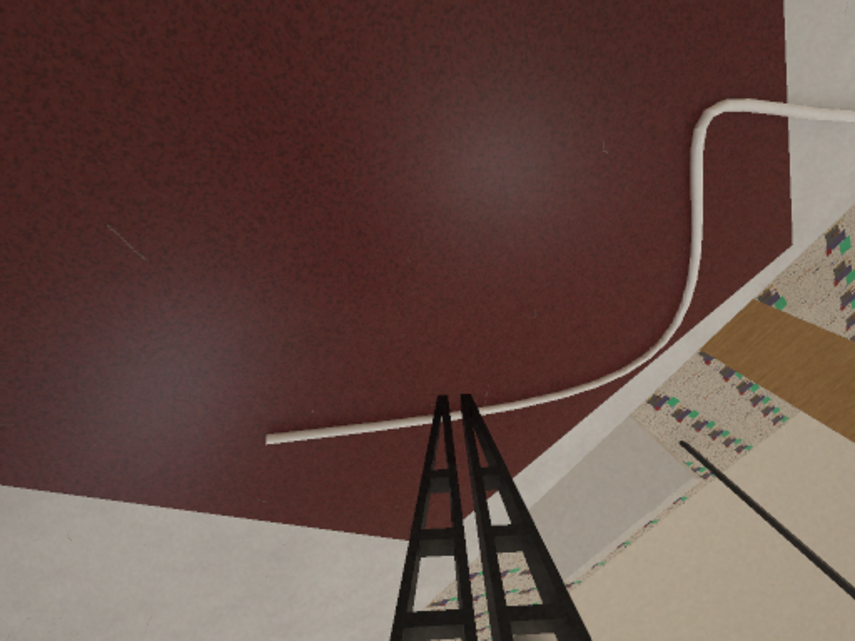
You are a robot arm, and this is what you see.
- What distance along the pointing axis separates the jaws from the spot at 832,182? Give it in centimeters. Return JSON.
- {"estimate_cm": 12.6}
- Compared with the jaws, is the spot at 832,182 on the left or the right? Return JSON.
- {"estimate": "right"}
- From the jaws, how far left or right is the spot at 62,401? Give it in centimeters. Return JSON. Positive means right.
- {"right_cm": -14.9}
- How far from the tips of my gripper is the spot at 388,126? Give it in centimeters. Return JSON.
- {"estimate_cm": 9.8}
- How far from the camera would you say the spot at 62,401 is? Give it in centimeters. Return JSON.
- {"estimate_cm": 12.6}
